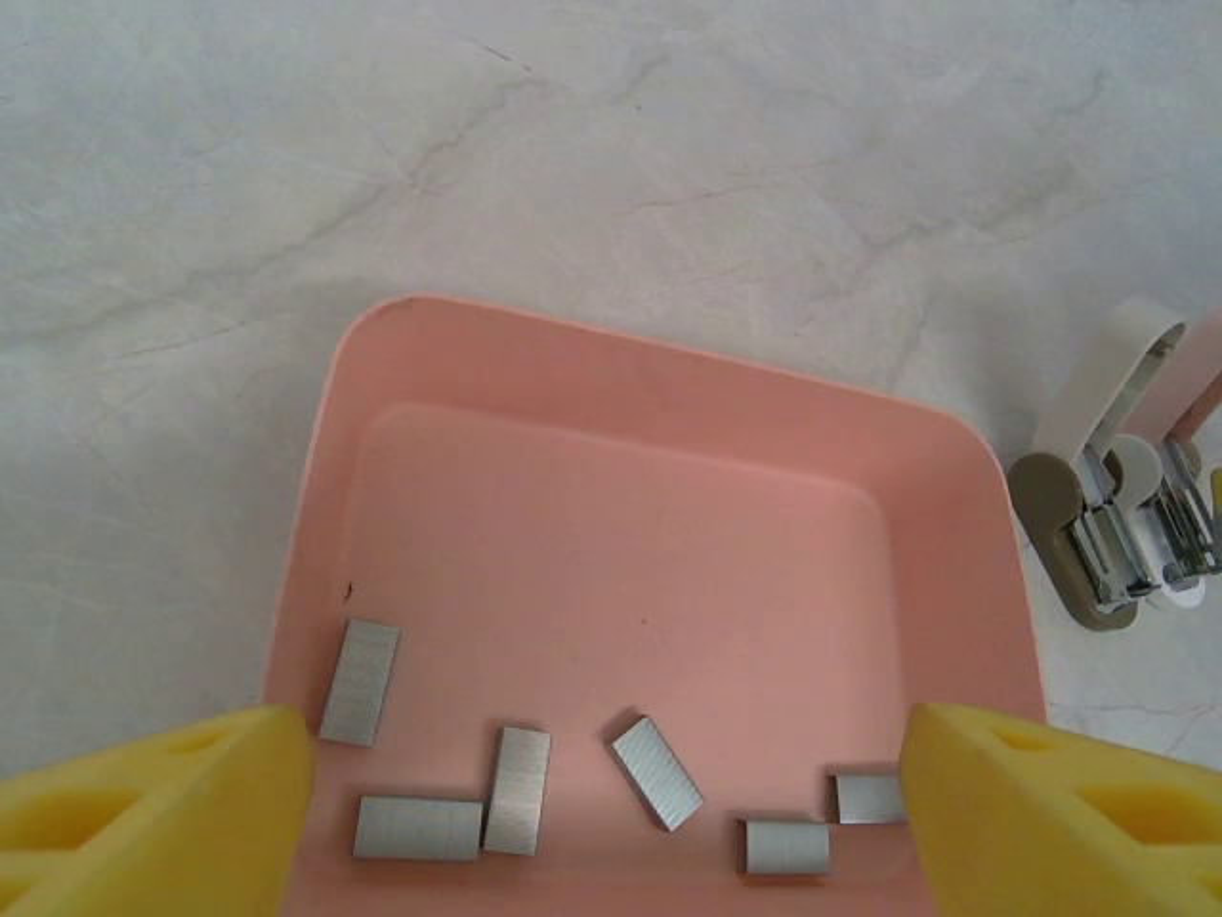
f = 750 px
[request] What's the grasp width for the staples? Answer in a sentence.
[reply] Measured across, the staples comes to 1.2cm.
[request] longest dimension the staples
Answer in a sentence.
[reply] A ruler laid along the staples would read about 2.6cm.
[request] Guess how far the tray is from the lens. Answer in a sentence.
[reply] Looking through the camera, the tray is about 21.5cm away.
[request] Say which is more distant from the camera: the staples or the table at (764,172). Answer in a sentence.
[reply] Of the pair the staples and the table, the one farther out is the table.
